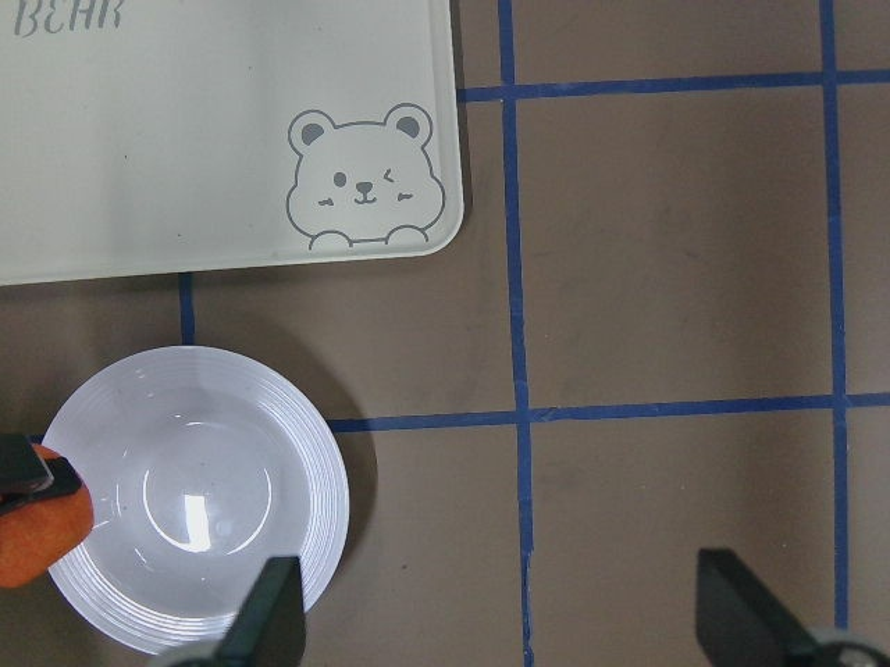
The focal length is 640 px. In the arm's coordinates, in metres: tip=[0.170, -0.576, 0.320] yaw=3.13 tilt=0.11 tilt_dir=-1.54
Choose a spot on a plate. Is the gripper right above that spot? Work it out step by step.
Plate: pixel (209, 464)
Where the gripper would land: (469, 419)
Gap right in the image ≈ -0.193 m
Gap up in the image ≈ -0.028 m
Image right, in the arm's axes = (cos(yaw), sin(yaw)) = (cos(3.13), sin(3.13)) = (-1.000, 0.012)
Image up, in the arm's axes = (-sin(yaw), cos(yaw)) = (-0.012, -1.000)
Move = gap right * image right + gap up * image up = -0.193 * (-1.000, 0.012) + (-0.028) * (-0.012, -1.000) = (0.193, 0.026) m
Goal = tip + move = (0.170, -0.576) + (0.193, 0.026) = (0.363, -0.550) m
Length of the move = sqrt(0.193^2 + 0.026^2) = 0.195 m
Lined up (within 0.02 m)? 0.195 >= 0.02, so no
